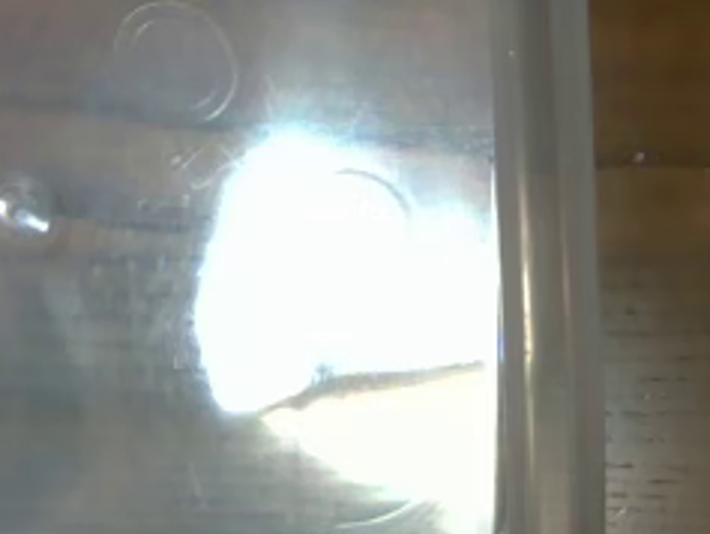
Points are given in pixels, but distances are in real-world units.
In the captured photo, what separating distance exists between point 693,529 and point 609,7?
0.351 ft

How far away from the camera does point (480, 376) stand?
0.18 meters

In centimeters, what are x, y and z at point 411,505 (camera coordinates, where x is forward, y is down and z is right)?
(19.7, 4.8, 1.2)

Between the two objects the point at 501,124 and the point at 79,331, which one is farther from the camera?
the point at 79,331

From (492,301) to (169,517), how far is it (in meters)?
0.09

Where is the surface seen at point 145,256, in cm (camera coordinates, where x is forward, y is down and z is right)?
(18.7, -0.2, -3.7)

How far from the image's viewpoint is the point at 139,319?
193mm

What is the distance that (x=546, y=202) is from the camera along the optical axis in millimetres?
164

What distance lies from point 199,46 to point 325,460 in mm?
83

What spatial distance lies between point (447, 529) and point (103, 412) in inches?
2.84

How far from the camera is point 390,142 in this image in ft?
0.54

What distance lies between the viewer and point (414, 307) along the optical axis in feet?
0.58

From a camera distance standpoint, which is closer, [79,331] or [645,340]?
[645,340]

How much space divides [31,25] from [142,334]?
5.8cm

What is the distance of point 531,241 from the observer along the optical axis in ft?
0.55

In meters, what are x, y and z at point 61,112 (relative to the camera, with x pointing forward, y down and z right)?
(0.179, -0.026, -0.049)

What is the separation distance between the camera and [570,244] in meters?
0.17

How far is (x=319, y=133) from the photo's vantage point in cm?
16.8

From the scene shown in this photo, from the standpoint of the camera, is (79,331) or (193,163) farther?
(79,331)

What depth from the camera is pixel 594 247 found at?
0.547 ft
